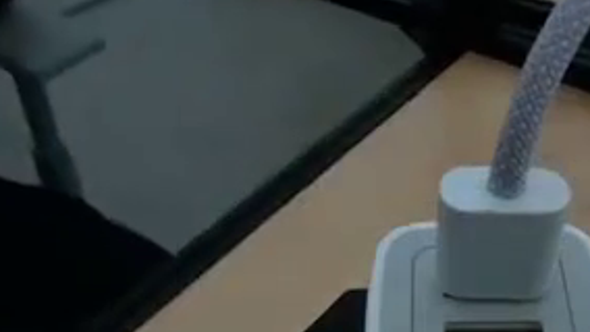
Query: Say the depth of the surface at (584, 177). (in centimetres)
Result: about 36.9 cm
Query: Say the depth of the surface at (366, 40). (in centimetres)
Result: about 50.5 cm
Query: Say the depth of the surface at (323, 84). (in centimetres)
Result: about 46.6 cm
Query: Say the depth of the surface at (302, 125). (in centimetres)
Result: about 43.1 cm
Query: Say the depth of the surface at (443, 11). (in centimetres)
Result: about 48.2 cm
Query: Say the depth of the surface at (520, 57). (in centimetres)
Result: about 45.8 cm
